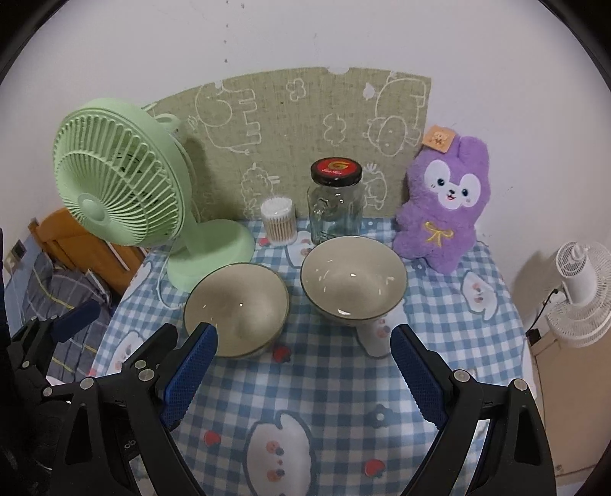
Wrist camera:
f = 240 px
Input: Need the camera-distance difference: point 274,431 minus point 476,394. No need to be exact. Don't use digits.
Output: Sixteen centimetres.
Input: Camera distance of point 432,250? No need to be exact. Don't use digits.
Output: Thirty-two centimetres.
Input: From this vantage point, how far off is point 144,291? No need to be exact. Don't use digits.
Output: Thirty-six centimetres.
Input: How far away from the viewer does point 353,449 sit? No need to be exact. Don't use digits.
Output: Nineteen centimetres.
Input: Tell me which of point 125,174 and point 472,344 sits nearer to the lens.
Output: Point 125,174.
